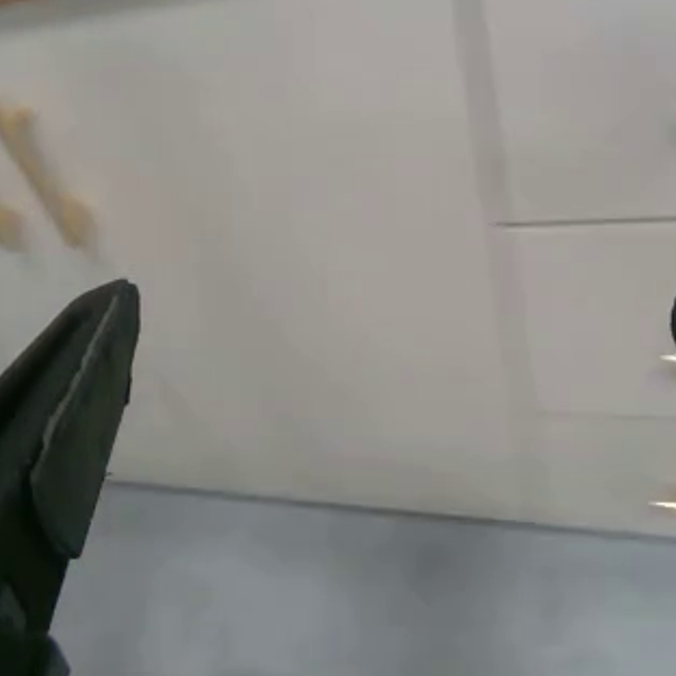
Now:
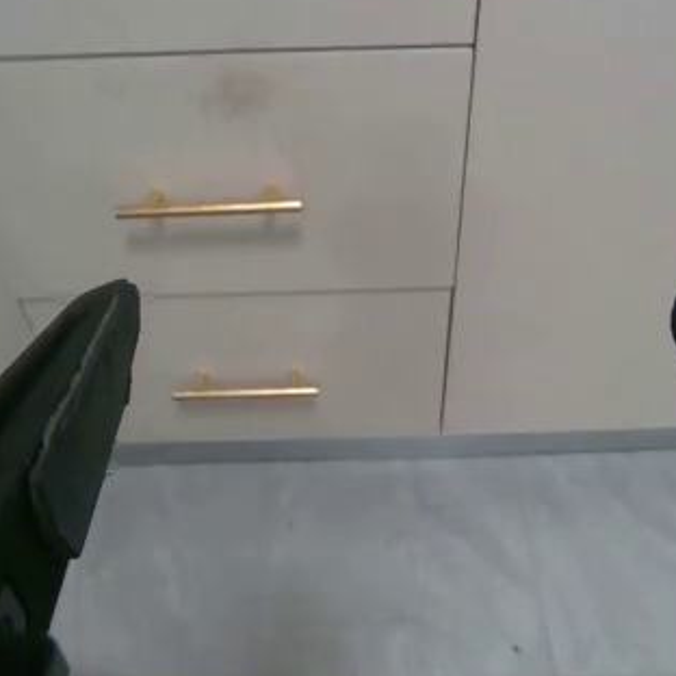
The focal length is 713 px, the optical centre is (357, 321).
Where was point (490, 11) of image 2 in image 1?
out of view
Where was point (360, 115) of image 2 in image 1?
out of view
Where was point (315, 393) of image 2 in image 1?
out of view
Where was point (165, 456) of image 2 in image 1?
[595, 538]
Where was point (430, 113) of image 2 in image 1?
out of view
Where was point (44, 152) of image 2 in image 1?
[602, 307]
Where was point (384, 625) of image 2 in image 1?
out of view
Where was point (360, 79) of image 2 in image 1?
out of view
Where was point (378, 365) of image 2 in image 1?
out of view
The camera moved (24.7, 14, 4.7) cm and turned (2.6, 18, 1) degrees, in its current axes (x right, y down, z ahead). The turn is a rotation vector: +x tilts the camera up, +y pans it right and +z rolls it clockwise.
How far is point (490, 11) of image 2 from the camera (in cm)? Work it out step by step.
Same point in image 1: out of view, so can't triangulate
Depth by eye ~ 47.3 cm
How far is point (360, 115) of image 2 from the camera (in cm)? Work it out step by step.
Same point in image 1: out of view, so can't triangulate
Depth by eye ~ 51.9 cm
